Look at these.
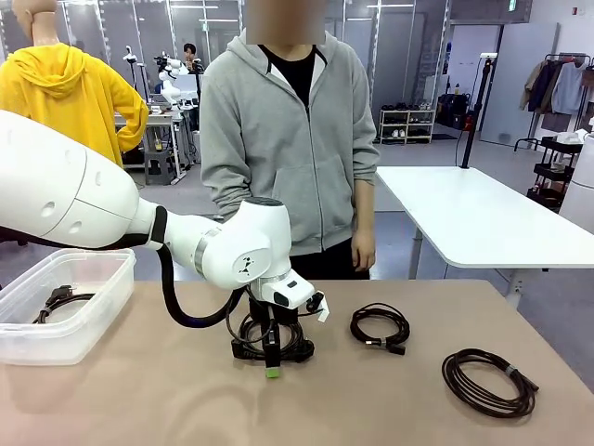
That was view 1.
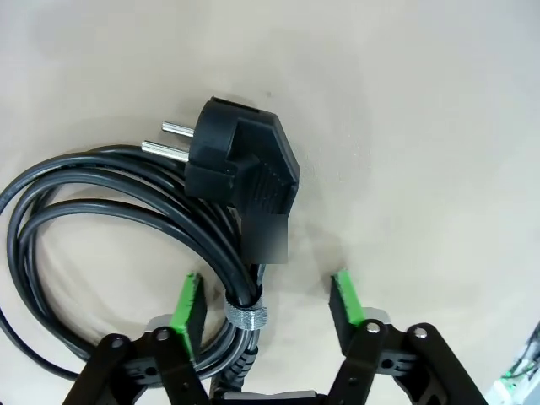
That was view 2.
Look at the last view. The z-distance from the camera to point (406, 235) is 5.7 inches.
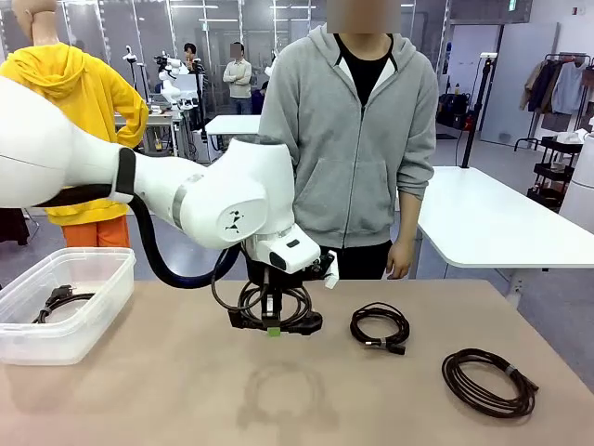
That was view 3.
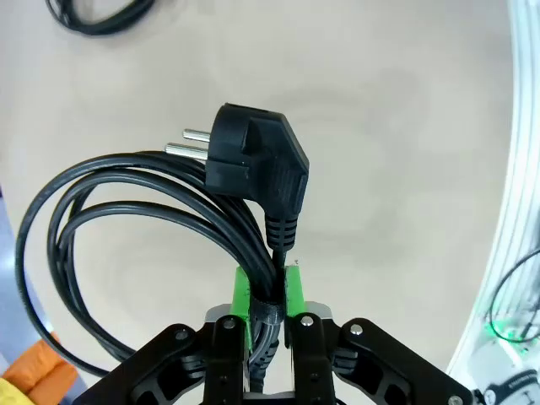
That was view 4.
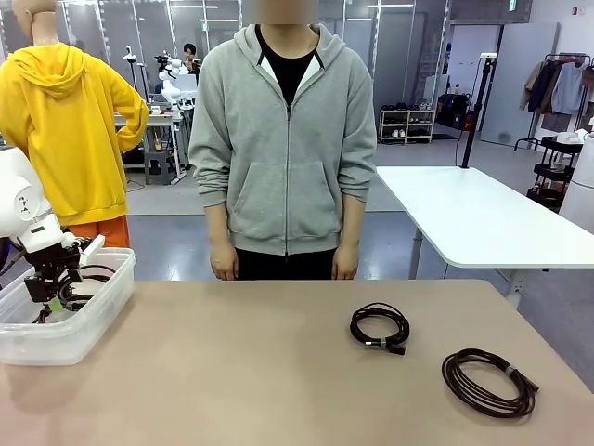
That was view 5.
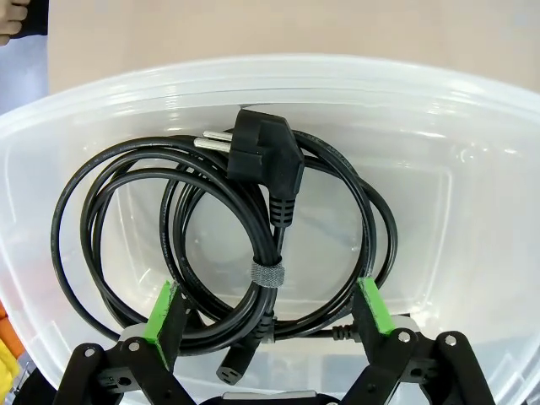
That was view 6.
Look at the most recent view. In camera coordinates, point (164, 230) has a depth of 7.9 inches.
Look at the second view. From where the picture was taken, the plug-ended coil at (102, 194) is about 5.0 inches away.
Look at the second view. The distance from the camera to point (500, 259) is 6.2 inches.
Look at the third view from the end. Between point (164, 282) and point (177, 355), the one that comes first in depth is point (177, 355).
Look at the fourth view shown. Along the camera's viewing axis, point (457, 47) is 8.0 inches out.
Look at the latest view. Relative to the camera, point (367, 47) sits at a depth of 6.6 inches.
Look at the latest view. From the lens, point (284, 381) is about 8.9 inches away.
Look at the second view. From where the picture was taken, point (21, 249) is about 4.9 inches away.
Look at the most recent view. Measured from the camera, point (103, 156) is 6.7 inches away.
